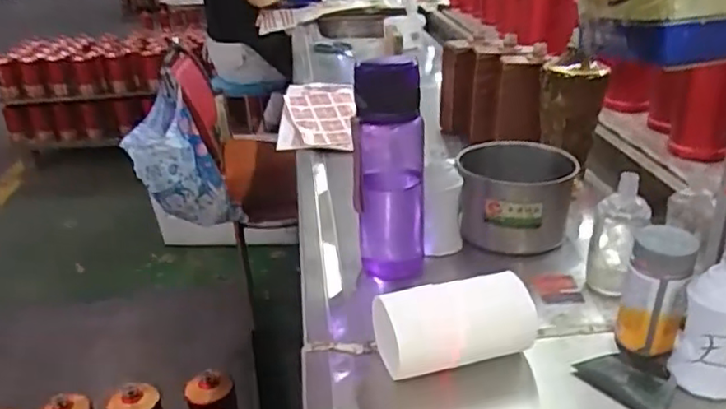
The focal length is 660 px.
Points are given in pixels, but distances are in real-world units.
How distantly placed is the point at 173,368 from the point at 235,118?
1.49 metres

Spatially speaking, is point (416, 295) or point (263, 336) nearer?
point (416, 295)

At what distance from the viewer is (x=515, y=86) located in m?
1.01

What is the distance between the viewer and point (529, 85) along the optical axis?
1001 millimetres

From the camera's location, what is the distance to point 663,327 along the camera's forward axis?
55.4 cm

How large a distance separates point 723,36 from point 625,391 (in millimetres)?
283

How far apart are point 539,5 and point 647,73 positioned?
54.9 centimetres

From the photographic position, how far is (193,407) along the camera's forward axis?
1.17 m

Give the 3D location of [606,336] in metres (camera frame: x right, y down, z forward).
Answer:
(0.231, 0.126, 0.606)

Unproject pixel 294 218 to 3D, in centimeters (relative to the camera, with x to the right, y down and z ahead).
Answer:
(-16.3, 3.6, 157.8)

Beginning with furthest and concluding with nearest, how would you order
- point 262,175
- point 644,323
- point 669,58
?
point 262,175, point 644,323, point 669,58

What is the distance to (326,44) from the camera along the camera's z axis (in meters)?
2.00

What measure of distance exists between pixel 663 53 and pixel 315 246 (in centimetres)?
124.3

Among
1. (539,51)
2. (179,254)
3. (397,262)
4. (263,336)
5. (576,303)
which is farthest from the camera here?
(179,254)

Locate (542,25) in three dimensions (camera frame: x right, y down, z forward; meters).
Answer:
(0.451, -0.448, 1.668)

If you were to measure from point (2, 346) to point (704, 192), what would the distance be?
164.3cm

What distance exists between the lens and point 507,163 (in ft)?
2.71

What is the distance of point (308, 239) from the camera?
162.9 centimetres

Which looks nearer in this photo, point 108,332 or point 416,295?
point 416,295

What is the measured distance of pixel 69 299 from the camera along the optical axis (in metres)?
1.85

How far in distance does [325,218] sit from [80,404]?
628 mm

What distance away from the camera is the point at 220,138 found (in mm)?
1818
